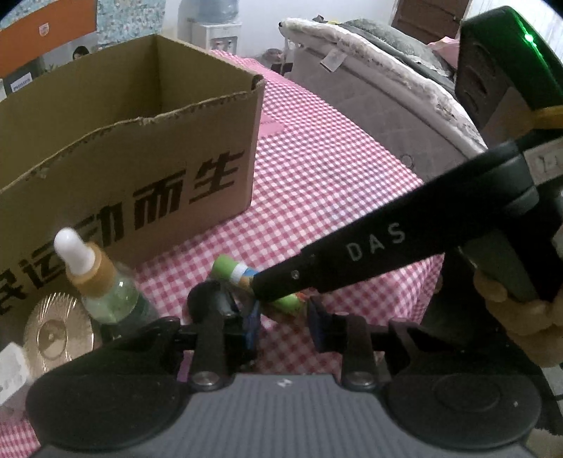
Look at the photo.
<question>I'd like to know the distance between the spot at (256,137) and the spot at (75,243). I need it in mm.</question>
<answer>Around 116 mm</answer>
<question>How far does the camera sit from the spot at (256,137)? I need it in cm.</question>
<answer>Around 15.0 cm</answer>
